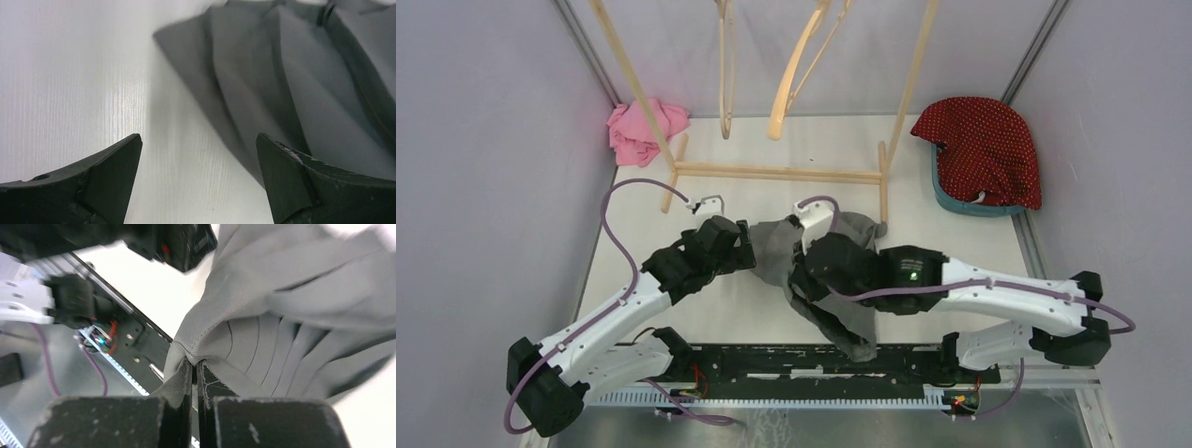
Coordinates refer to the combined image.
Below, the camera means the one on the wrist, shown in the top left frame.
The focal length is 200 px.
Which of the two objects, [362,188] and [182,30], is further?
[182,30]

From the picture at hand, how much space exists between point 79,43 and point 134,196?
0.200 meters

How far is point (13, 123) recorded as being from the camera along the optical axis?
229mm

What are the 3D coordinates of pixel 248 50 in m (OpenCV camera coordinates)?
(0.063, -0.083, 0.270)

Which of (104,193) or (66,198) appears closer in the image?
(66,198)

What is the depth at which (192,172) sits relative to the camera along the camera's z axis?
10.78 inches

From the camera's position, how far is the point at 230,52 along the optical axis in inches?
10.36

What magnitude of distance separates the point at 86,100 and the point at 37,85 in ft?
0.177

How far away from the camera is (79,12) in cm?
22.7

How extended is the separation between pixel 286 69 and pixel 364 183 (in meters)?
0.232

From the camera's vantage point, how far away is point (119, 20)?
9.28 inches

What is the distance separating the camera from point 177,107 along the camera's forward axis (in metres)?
0.260

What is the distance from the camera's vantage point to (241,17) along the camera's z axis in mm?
262

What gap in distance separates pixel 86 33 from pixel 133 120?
0.115 m

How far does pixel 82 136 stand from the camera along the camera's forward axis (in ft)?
0.799

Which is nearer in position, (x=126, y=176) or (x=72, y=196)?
(x=72, y=196)

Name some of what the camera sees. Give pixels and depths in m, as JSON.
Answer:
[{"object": "table", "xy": [61, 70], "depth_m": 0.231}]

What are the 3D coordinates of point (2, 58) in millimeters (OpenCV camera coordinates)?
(-218, -60, 220)
